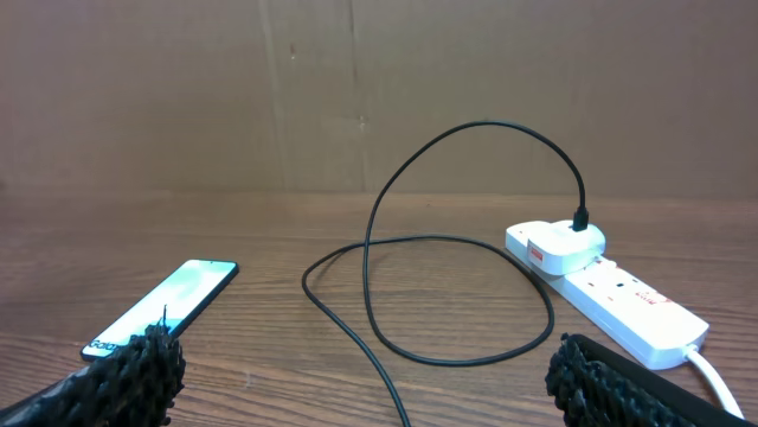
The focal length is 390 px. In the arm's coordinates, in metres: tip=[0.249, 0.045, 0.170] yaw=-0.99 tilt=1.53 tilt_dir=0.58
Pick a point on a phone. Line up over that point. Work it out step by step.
Phone: at (185, 292)
Spot straight below the gripper: below the image
Gap right in the image: about -0.224 m
Gap up in the image: about 0.265 m
Image right, in the arm's axes = (cos(yaw), sin(yaw)) = (cos(-0.99), sin(-0.99)) = (0.549, -0.836)
Image up, in the arm's axes = (-sin(yaw), cos(yaw)) = (0.836, 0.549)
Move = gap right * image right + gap up * image up = -0.224 * (0.549, -0.836) + 0.265 * (0.836, 0.549) = (0.099, 0.333) m
Goal = tip + move = (0.249, 0.045) + (0.099, 0.333) = (0.348, 0.378) m
Length of the move = sqrt(0.099^2 + 0.333^2) = 0.347 m
Lined up before moving (within 0.02 m)? 0.347 >= 0.02, so no
